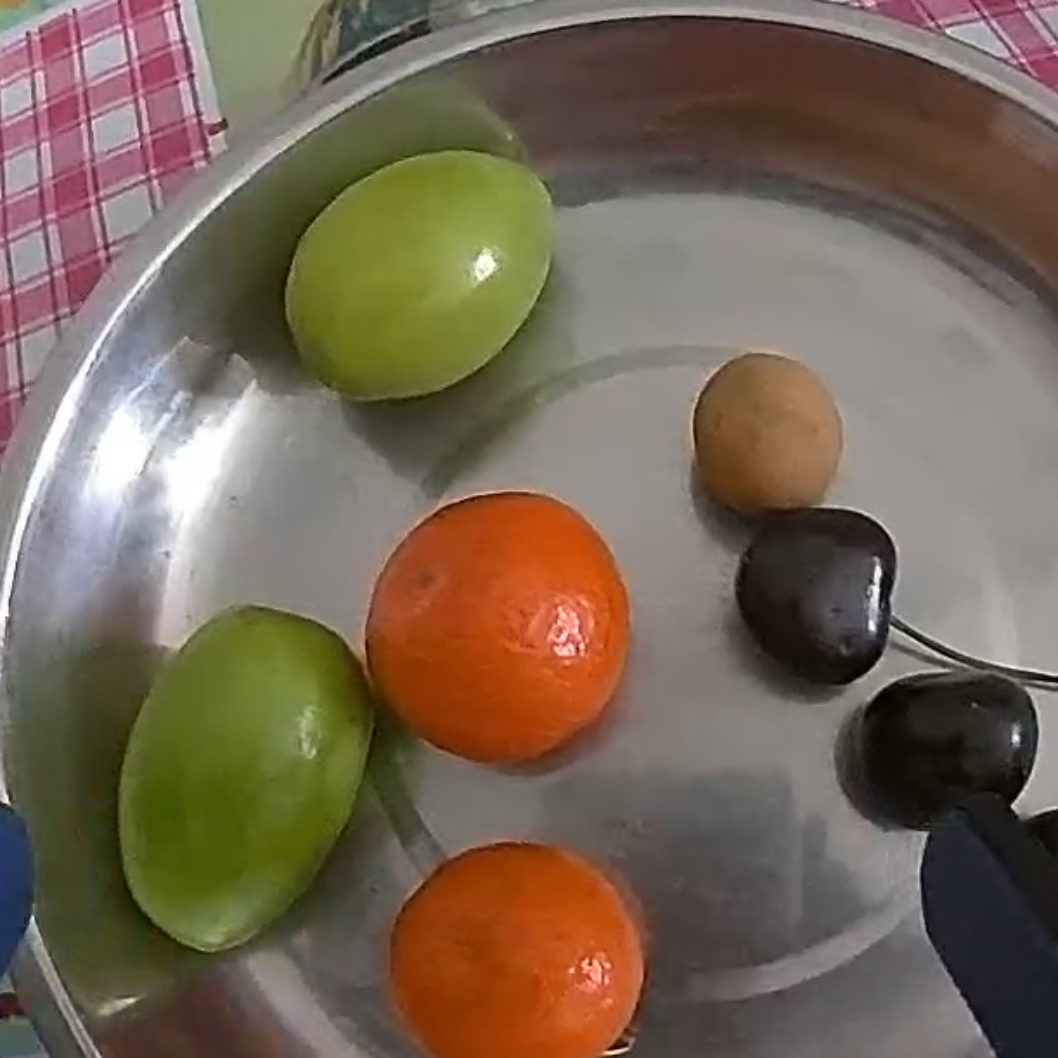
Which way, rightward or leftward in the camera's view, must the dark fruit near column 930, row 736 be slid to knock into the tangerine near column 497, row 612?
Answer: Leftward
Keeping the dark fruit near column 930, row 736 visible while masking the tangerine near column 497, row 612, from which side of the image should a card slide in: left or right?
Answer: Left
